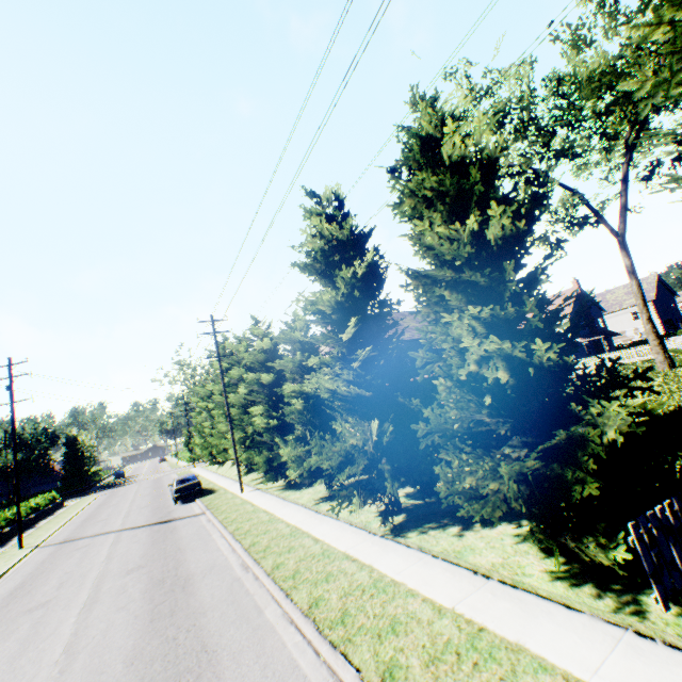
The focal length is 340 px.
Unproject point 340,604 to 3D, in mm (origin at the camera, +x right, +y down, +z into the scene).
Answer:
(-11, 5339, 6902)

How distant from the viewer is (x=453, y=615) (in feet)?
19.0

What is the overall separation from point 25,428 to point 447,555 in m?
70.3

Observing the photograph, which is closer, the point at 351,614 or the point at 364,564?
the point at 351,614

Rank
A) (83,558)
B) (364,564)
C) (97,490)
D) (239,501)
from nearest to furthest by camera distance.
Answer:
(364,564)
(83,558)
(239,501)
(97,490)

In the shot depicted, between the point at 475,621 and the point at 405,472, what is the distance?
485cm

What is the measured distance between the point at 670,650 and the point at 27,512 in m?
45.1

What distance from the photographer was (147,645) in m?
7.31

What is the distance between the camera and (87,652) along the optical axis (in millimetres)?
7582

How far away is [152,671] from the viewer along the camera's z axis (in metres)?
6.39

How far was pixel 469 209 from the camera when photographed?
23.8ft

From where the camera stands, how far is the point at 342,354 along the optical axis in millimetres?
12680

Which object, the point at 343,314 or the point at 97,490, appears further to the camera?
the point at 97,490

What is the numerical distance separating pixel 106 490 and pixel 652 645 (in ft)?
199

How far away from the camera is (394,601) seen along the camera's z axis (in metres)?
6.57

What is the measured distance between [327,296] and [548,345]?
758 centimetres

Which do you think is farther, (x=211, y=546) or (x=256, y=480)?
(x=256, y=480)

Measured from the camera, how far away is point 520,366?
20.9 ft

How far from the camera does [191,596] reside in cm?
913

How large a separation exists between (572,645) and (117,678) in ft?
26.0

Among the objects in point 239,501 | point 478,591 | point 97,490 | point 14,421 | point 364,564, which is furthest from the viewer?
point 97,490

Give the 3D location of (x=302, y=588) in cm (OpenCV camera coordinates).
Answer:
(-90, 574, 790)

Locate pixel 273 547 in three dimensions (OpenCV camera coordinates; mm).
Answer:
(-2172, 6618, 10945)
